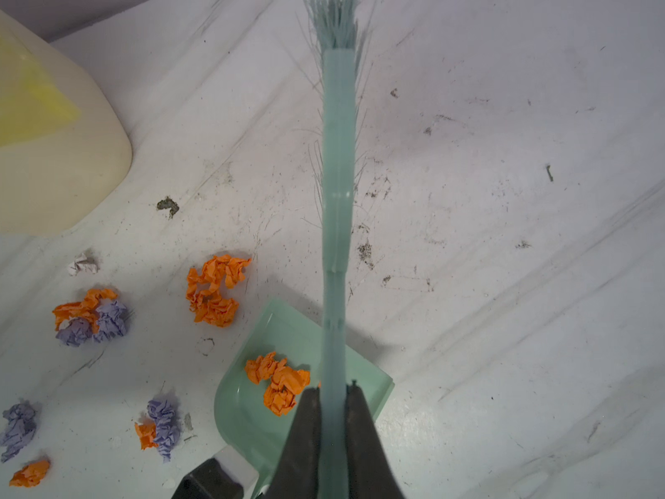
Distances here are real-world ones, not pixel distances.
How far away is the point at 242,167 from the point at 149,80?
0.181 meters

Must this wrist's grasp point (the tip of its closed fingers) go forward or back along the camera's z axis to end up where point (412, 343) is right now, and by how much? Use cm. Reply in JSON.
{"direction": "forward", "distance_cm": 19.9}

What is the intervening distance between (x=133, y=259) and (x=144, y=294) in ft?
0.149

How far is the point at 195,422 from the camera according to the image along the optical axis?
332 mm

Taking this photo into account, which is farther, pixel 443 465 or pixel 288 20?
pixel 288 20

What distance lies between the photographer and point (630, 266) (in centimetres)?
26.5

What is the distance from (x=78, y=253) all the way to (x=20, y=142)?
17.0 cm

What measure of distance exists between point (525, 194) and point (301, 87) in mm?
270

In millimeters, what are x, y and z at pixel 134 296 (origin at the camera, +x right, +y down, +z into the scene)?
(-252, 55, 355)

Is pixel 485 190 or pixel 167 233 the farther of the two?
pixel 167 233

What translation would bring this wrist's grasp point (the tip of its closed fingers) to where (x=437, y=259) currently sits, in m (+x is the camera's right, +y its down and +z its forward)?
(0.111, -0.039, 0.199)

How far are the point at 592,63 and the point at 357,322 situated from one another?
343 millimetres

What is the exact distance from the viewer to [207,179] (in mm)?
345

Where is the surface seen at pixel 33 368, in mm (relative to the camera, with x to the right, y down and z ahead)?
(-404, 150, 377)

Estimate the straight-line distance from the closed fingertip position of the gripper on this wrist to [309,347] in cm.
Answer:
22.3

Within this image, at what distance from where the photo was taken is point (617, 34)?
275mm

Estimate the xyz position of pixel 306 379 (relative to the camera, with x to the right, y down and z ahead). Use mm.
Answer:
(-27, 129, 302)

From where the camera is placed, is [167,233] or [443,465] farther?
[167,233]

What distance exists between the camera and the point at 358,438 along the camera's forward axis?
0.071 meters

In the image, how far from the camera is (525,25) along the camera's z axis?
0.290 metres

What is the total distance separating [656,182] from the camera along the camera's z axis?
0.265 metres

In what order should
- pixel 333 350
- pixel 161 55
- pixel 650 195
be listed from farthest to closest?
pixel 161 55 > pixel 650 195 > pixel 333 350

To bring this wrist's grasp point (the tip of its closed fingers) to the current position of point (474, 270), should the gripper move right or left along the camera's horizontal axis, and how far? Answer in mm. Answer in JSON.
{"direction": "right", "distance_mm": 147}

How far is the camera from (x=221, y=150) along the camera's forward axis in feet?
1.127

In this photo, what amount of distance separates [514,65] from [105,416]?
1.999 feet

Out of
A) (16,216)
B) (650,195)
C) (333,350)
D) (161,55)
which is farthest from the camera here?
(161,55)

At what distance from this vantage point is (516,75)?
0.290 m
